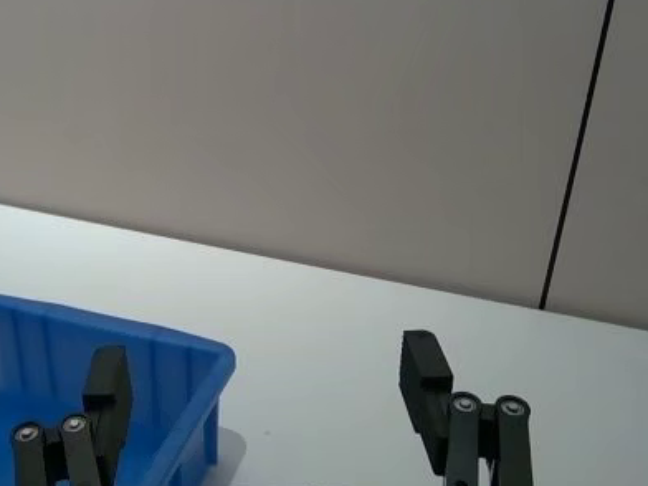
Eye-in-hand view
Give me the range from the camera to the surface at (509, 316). Somewhere near 56.6 cm.
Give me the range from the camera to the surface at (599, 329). Somewhere near 55.6 cm.
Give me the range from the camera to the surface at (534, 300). Somewhere near 58.6 cm.
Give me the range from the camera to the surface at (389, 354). Somewhere near 50.5 cm.
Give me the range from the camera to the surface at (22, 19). Somewhere near 59.0 cm.
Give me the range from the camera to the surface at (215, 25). Somewhere near 54.8 cm.
